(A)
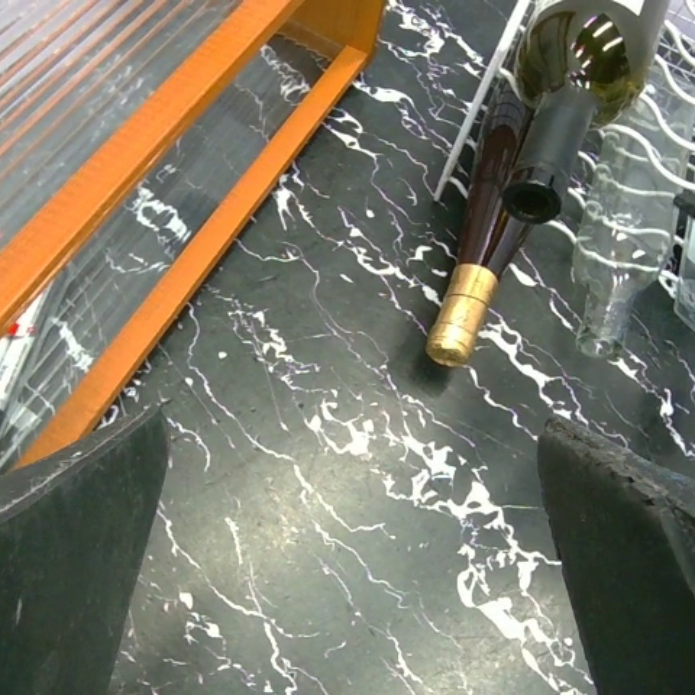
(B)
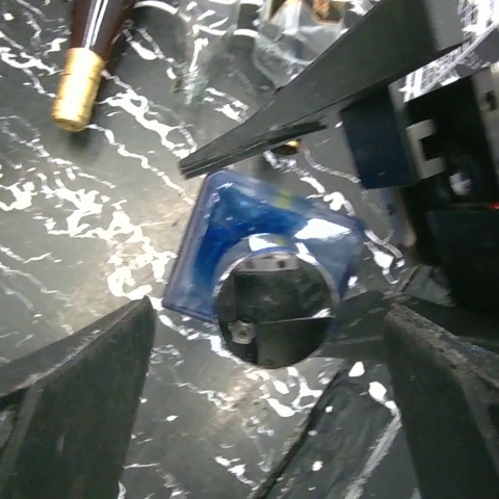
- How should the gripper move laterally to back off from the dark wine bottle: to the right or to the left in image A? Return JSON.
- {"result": "left"}
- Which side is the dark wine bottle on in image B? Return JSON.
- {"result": "left"}
